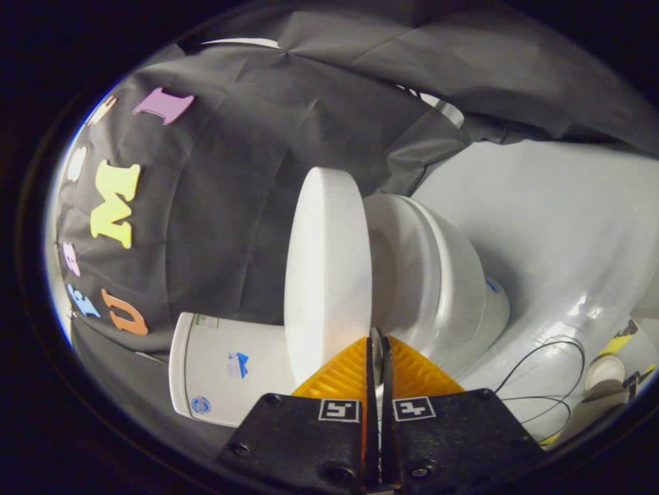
<question>Quick one: depth of the white tank located at <226, 375>?</question>
<answer>37 cm.</answer>
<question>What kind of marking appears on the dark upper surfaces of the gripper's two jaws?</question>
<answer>Each jaw bears a square black-and-white fiducial-style marker.</answer>
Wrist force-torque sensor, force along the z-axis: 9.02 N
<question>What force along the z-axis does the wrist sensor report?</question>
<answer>9.02 N</answer>
<question>Range to the point at <220, 122>?</question>
<answer>65 cm.</answer>
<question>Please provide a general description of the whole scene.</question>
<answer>A wide-angle view shows a gripper with orange fingertips in front of a white toilet whose lid is raised. Wrinkled dark sheeting decorated with colorful letters forms the backdrop, and a shiny, pale surface lies to the right. A thin black cable curves through the lower right of the view.</answer>
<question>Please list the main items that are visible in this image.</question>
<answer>The image shows a white toilet with a raised lid, dark sheeting, colorful letters, a translucent plastic-like surface, a thin black cable and a two-jawed gripper.</answer>
